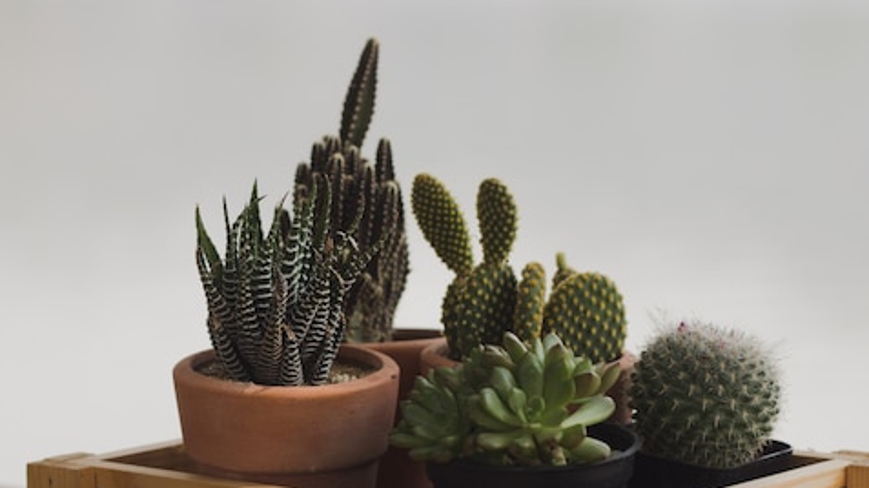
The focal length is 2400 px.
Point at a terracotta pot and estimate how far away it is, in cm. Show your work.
Pixel: (290, 425)
Edge pixels: (181, 421), (390, 428)
Span in pixels = √((390 − 181)² + (428 − 421)²) = 209 px
Real span ≈ 8.0 cm
Distance = focal length × real span ÷ span in pixels = 2400 × 8.0 ÷ 209 = 91.9 cm
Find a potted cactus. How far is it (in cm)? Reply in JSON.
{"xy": [388, 257], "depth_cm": 103.8}
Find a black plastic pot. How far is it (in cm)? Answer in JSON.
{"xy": [543, 485], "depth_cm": 84.6}
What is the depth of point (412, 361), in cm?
100.4
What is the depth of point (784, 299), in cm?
124.1
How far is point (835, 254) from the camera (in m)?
1.214
